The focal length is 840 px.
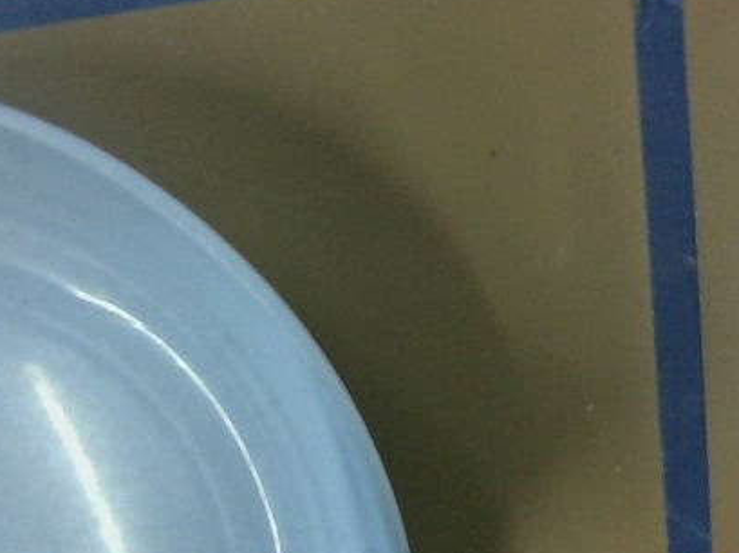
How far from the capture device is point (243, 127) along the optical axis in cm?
17.0

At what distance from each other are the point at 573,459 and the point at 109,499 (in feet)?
0.335

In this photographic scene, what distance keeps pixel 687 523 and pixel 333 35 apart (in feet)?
0.423

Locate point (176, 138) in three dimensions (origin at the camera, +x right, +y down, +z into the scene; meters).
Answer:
(-0.039, -0.028, 0.170)

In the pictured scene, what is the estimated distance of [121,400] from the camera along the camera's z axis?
0.178m

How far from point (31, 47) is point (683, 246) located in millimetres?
137

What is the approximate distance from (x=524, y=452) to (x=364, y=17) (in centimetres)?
9.6

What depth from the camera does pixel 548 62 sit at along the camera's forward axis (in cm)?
17.1

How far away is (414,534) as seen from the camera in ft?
0.600

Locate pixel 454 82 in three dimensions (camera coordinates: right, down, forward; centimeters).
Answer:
(1.7, -3.8, 17.1)

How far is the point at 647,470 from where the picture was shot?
0.600 feet

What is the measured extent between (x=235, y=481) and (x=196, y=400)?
0.020 m

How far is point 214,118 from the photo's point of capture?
17.0 centimetres

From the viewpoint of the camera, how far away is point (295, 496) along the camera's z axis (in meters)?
0.176

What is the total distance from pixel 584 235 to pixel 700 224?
0.024m

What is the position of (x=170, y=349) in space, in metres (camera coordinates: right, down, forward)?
(-0.042, 0.015, 0.175)

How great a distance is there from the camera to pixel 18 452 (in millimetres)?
180

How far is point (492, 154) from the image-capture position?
173 mm
